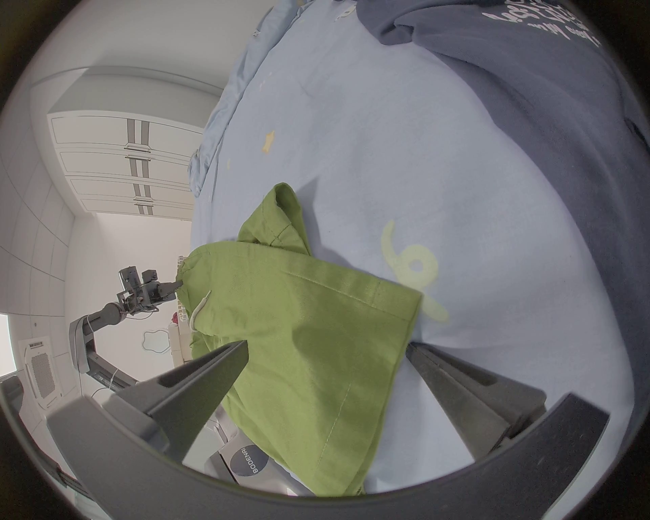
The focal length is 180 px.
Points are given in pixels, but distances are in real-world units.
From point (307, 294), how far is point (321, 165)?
0.286 feet

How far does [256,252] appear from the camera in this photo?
0.132 metres

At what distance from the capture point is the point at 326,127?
111 mm

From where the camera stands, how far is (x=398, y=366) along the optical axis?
6.8 cm

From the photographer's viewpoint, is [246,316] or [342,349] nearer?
[342,349]

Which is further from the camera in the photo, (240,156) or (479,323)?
(240,156)

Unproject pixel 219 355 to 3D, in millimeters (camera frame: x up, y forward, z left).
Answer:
(-45, 69, 50)

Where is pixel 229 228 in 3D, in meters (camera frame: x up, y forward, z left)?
(0.052, 0.269, 0.160)

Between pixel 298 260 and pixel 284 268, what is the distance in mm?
12

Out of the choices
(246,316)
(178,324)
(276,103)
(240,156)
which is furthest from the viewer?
(178,324)

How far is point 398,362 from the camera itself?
6.7 cm

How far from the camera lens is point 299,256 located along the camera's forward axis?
4.13 inches

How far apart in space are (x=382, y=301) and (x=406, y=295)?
0.012m

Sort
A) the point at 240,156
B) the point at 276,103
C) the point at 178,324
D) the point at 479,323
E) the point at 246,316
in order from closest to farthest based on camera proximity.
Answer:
the point at 479,323 → the point at 246,316 → the point at 276,103 → the point at 240,156 → the point at 178,324

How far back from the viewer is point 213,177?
1.634 feet

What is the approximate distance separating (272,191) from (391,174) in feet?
0.247

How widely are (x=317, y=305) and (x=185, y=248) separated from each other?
2.995m

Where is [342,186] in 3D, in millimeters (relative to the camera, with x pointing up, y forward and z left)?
(44, 99, -10)

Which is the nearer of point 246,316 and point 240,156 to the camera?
point 246,316

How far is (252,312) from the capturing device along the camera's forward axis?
14.0cm

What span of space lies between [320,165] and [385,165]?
0.173ft

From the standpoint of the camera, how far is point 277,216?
0.110 meters

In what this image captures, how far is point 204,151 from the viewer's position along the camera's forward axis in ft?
2.140
